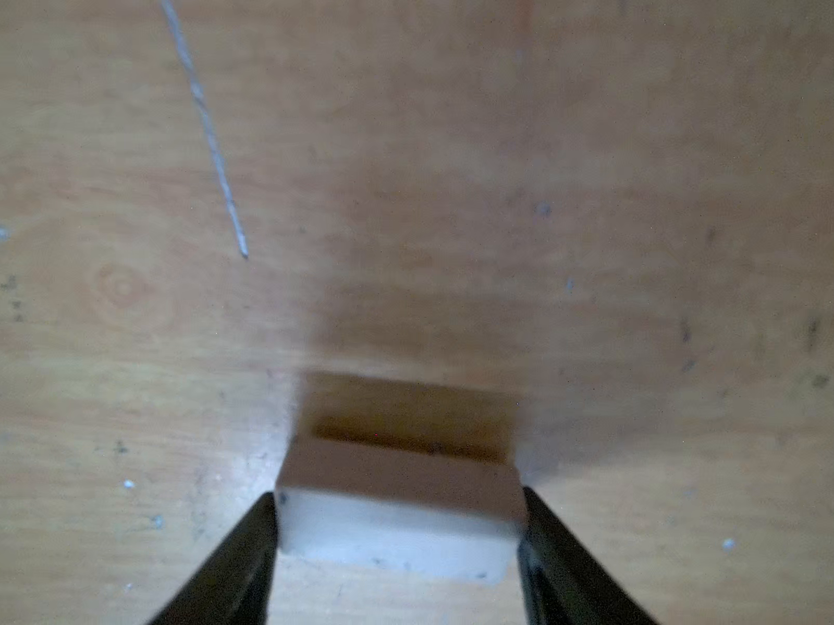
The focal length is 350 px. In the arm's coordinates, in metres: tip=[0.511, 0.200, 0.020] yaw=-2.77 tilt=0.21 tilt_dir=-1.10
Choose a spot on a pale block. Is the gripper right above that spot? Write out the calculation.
Pale block: at (397, 520)
Where the gripper would land: (390, 509)
Gap right in the image ≈ 0.002 m
Gap up in the image ≈ 0.009 m (measured parallel to the ground, though from here the point appears below the landing spot)
Image right, in the arm's axes = (cos(yaw), sin(yaw)) = (cos(-2.77), sin(-2.77)) = (-0.932, -0.363)
Image up, in the arm's axes = (-sin(yaw), cos(yaw)) = (0.363, -0.932)
Move = gap right × image right + gap up × image up = 0.002 × (-0.932, -0.363) + 0.009 × (0.363, -0.932) = (0.001, -0.009) m
Target = tip + move = (0.511, 0.200) + (0.001, -0.009) = (0.512, 0.191) m
Distance to move = √(0.001² + (-0.009)²) = 0.009 m
Lined up (within 0.02 m)? 0.009 < 0.02, so yes
